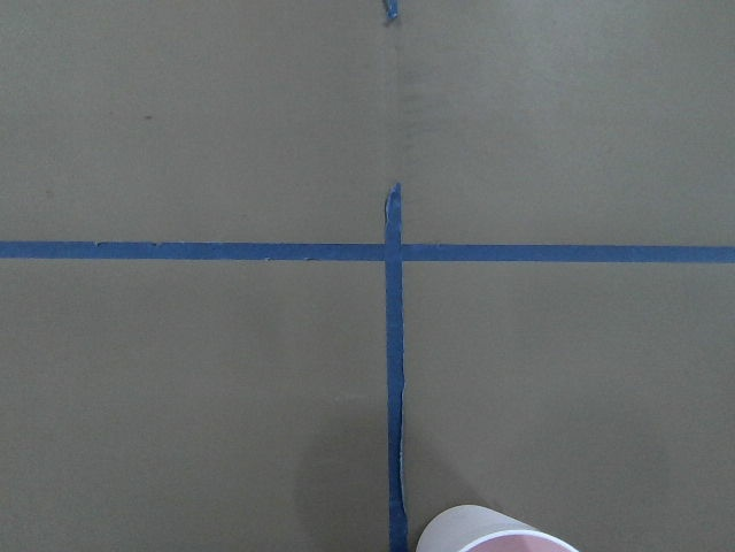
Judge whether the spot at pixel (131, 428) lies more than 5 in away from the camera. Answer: Yes.
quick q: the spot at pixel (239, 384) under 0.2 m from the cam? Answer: No.
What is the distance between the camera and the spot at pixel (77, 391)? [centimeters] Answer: About 28.8 cm.
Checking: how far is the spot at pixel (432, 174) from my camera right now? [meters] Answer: About 0.319 m.
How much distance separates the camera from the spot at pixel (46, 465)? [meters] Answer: About 0.281 m.
